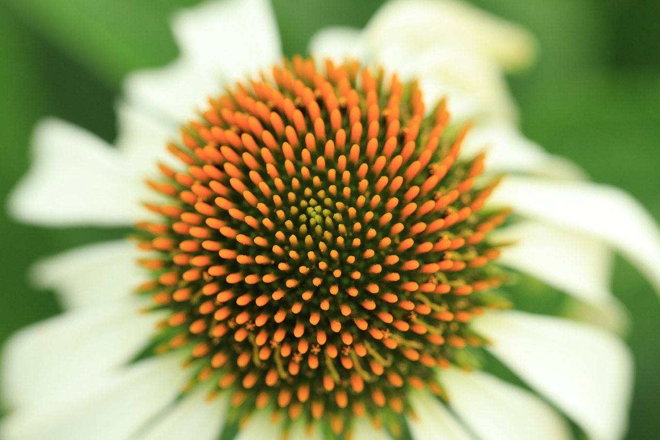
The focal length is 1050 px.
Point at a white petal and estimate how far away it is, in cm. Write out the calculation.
Position in the image: (567, 367)
Edges: (488, 314), (627, 407)
Size in pixels = √((627 - 488)² + (407 - 314)²) = 167 px
Physical size ≈ 1.6 cm
Depth = focal length · physical size / size in pixels = 1050 · 1.6 / 167 = 10.1 cm
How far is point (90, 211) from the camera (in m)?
0.109
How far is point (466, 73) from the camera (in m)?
0.117
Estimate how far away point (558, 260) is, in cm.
10.4
